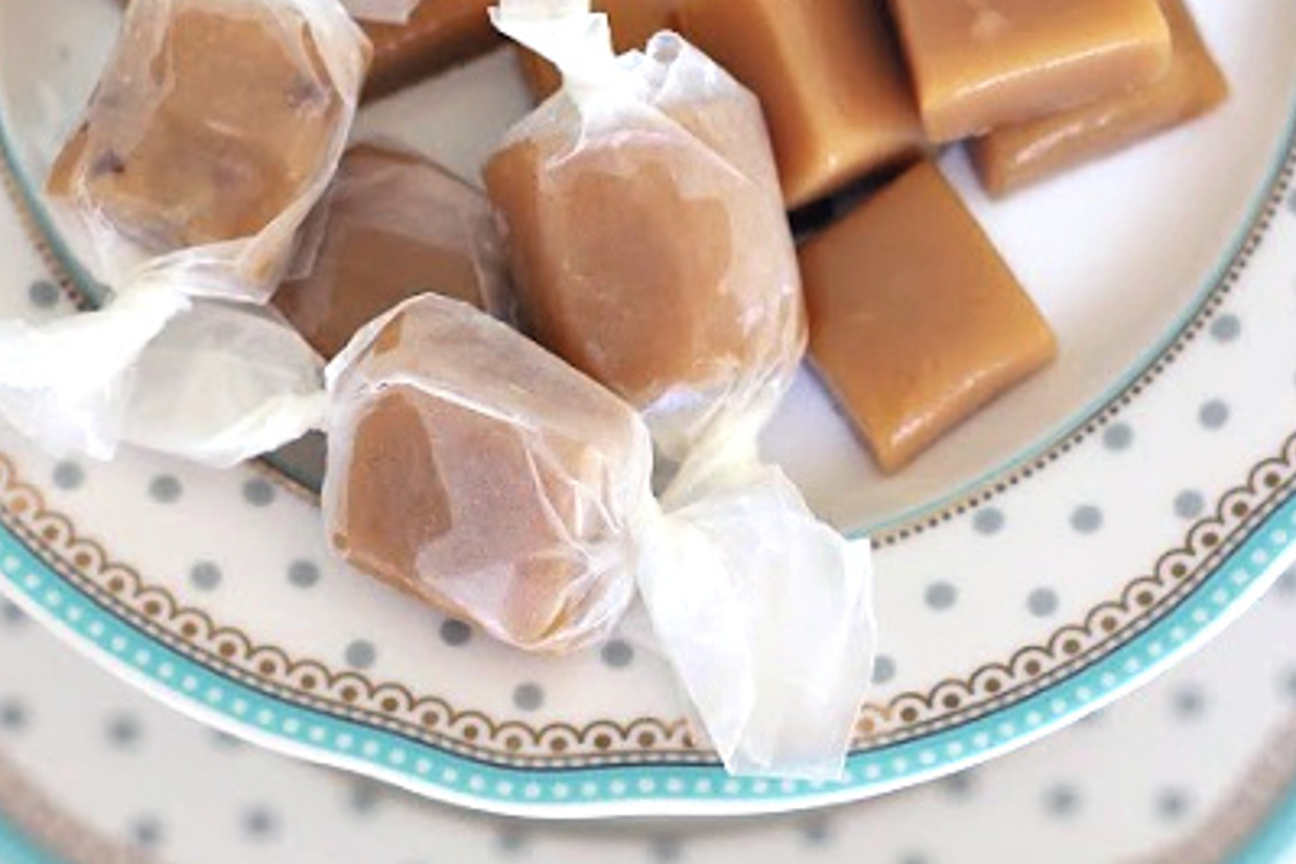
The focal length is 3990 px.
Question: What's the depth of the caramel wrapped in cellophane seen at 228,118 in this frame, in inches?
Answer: 14.7 inches

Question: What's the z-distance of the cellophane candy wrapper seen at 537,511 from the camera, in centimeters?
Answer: 36.4 centimeters

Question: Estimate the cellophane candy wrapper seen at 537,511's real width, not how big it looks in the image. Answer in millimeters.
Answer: 25 millimeters

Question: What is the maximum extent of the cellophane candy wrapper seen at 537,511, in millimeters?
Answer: 72 millimeters

